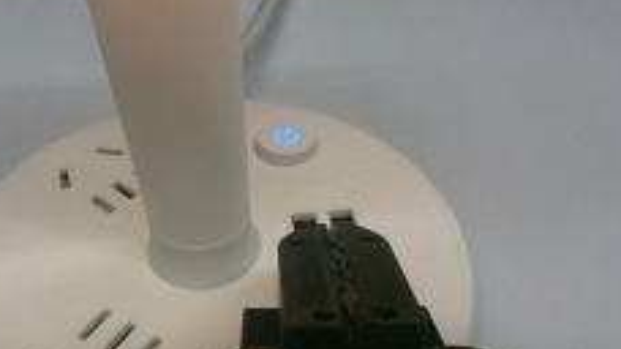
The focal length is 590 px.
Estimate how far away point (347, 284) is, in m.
0.088
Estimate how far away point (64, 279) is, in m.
0.127
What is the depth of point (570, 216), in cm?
17.8
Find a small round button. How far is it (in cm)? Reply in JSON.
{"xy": [287, 140], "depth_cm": 15.4}
